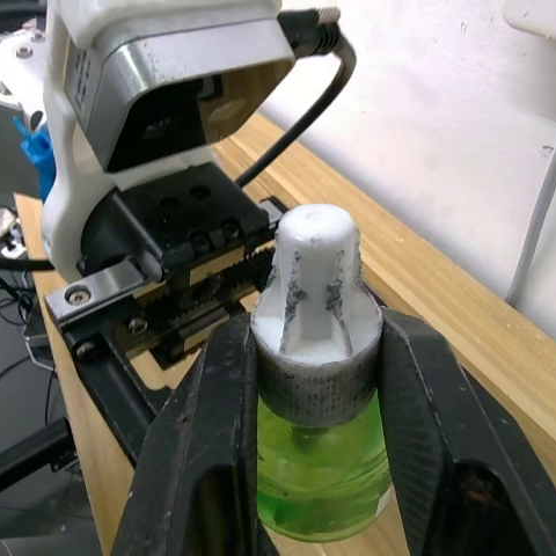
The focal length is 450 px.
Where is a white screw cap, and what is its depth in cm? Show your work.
Location: (317, 321)
Edges: (316, 205), (316, 426)
Apparent size = 426 - 205 = 221 px
True size ~ 4.3 cm
Distance from the camera = focal length * true size / apparent size = 450 * 4.3 / 221 = 8.8 cm
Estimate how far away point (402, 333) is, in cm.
8.0
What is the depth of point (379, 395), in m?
0.091
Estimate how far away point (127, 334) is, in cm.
12.6
